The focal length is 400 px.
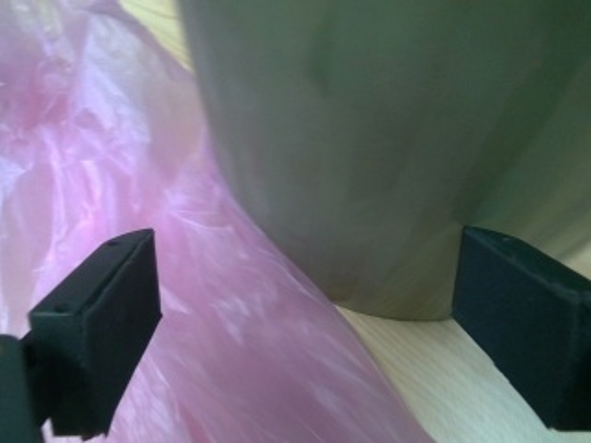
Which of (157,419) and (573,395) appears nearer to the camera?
(573,395)

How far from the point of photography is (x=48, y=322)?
5.9cm

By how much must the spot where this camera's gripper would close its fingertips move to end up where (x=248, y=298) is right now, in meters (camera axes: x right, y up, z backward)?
(-0.021, -0.024, -0.046)

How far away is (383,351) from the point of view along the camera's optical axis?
152 mm

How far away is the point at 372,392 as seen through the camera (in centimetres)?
14.2

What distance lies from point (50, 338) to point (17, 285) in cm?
12.1

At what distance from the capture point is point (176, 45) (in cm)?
26.7

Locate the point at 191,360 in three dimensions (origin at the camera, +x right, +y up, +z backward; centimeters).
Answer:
(-3.8, -5.1, -14.6)

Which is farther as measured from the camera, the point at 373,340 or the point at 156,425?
the point at 373,340

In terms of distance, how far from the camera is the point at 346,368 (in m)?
0.147

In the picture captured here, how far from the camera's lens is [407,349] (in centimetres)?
15.2

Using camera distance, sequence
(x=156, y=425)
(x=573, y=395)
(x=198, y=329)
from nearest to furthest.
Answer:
(x=573, y=395) < (x=156, y=425) < (x=198, y=329)

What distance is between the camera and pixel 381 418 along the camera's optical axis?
0.138 m

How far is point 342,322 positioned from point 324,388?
26 millimetres

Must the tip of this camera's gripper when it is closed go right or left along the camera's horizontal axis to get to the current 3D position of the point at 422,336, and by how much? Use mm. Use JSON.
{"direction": "right", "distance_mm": 46}

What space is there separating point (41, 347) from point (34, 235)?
0.435ft

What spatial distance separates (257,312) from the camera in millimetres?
157

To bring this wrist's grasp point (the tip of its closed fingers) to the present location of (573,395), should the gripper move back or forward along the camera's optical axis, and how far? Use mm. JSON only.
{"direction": "back", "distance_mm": 47}

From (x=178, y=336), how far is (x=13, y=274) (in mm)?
75

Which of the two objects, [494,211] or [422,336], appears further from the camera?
[422,336]

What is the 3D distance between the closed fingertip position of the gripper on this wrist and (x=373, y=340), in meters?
0.063

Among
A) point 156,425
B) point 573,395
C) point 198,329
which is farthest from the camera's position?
point 198,329

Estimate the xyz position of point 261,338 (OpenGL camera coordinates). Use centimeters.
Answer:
(-1.3, -4.4, -15.1)

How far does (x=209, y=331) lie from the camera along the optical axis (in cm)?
15.2

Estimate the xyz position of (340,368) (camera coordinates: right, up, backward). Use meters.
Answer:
(0.016, -0.053, -0.147)

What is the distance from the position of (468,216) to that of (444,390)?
0.083 metres
